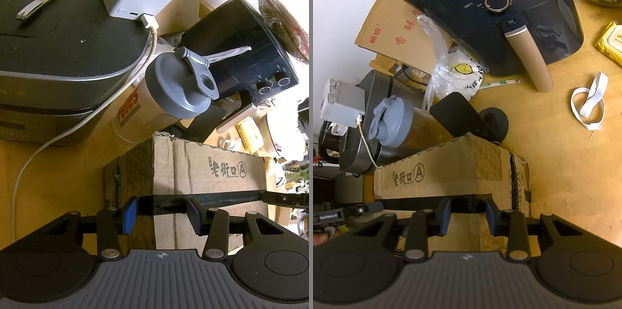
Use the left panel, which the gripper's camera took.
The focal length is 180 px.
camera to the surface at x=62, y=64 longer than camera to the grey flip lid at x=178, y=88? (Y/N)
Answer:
N
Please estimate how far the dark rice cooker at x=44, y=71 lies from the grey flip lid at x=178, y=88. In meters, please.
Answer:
0.133
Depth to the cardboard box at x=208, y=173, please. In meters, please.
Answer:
0.179
